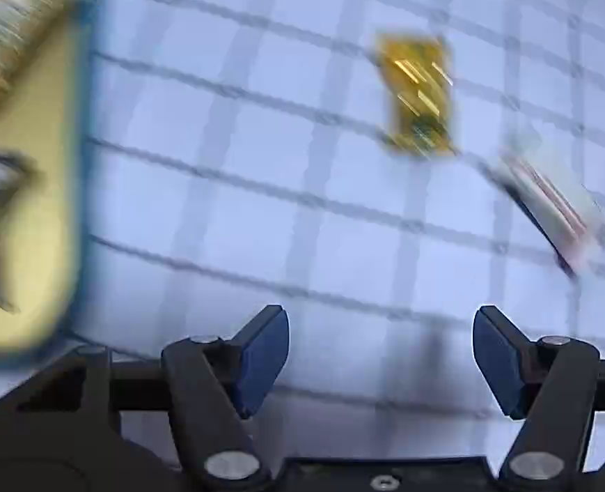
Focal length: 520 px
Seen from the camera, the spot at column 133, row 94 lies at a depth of 19 centimeters.
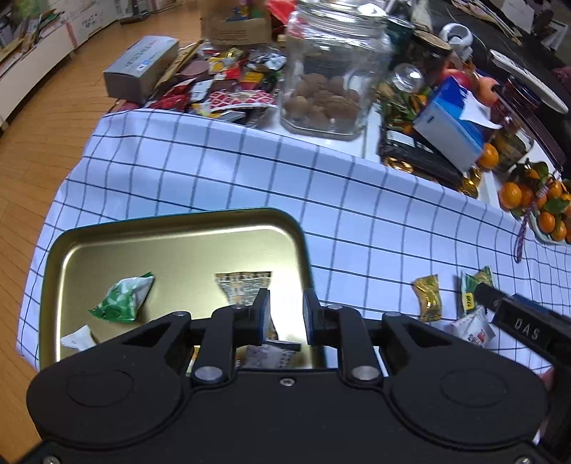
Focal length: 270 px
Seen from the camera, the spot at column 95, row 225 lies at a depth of 25 centimeters.
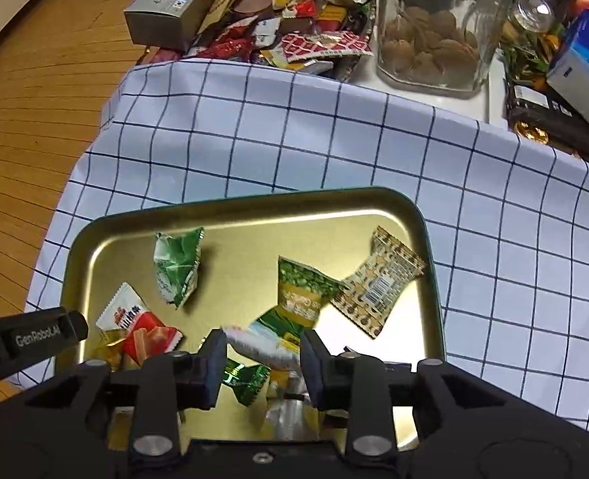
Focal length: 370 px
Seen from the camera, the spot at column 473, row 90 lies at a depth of 35 centimeters.
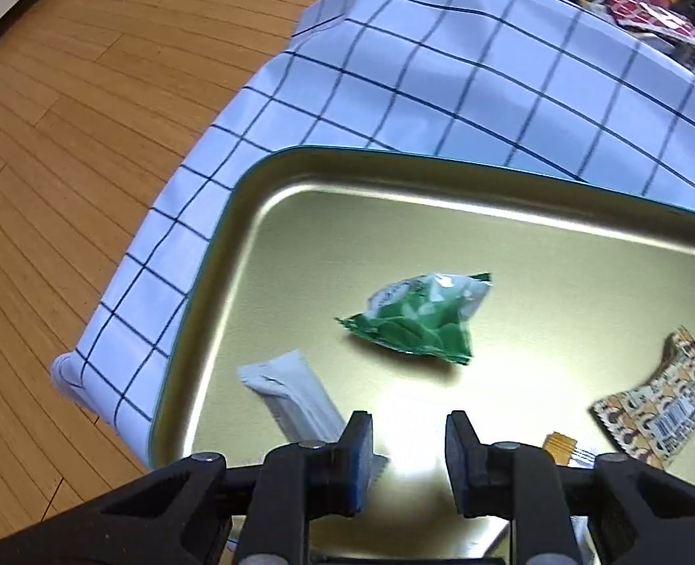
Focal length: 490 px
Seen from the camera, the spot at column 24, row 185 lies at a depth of 78 centimeters.
